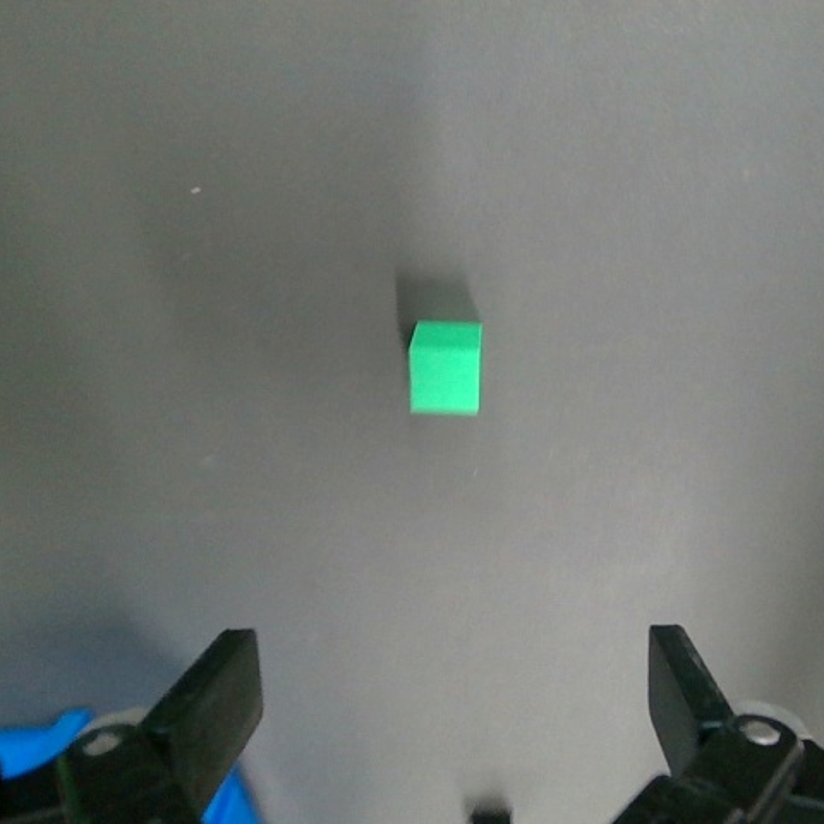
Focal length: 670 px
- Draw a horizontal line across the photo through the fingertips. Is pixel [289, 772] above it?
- No.
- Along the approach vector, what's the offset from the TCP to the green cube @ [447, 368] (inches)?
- That'd be 6.7 in.
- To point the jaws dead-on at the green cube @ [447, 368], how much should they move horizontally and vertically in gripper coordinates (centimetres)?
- Move the gripper 1.5 cm left and 7.3 cm up.
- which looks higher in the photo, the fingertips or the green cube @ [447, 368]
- The green cube @ [447, 368] is higher in the photo.
